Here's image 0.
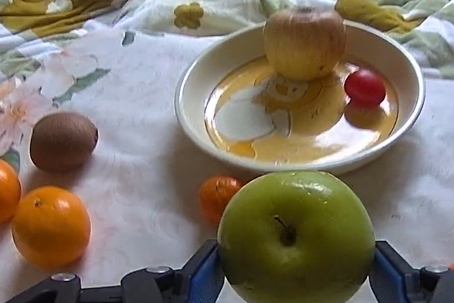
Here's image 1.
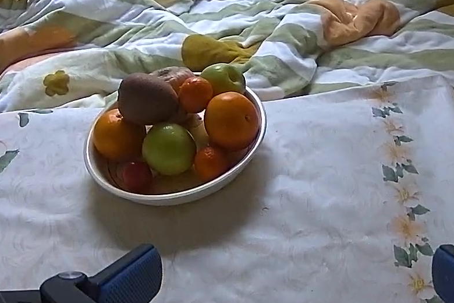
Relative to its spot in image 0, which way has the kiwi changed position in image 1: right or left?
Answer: Right
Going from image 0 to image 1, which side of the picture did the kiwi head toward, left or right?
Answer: Right
